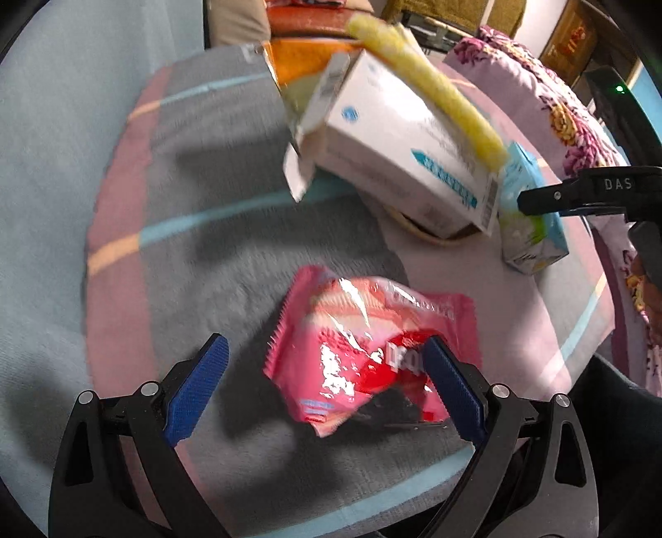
Q1. Which object, point (516,133) or the carton seen at (529,215), has more distance to the camera? Return JSON.
A1. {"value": "point (516,133)"}

Q2. how far away is point (174,84) from the camera in this shot
[cm] Return JSON.
A2. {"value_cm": 22.5}

Q3. Guess how far point (459,321) is from the lens. [cm] Return JSON.
A3. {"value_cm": 12.1}

Q4. Depth estimate for point (383,128), please. [cm] Return JSON.
A4. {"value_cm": 11.3}

Q5. Distance of point (235,322) from the lens in cm? Return JSON.
A5. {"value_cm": 13.0}

Q6. How far from the camera would you say point (377,432) is in cm? Return JSON.
A6. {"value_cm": 11.6}

Q7. How far would I have to move to get from point (125,346) to the carton seen at (529,215) in a straight line in cm? Return JSON.
A7. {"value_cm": 29.2}

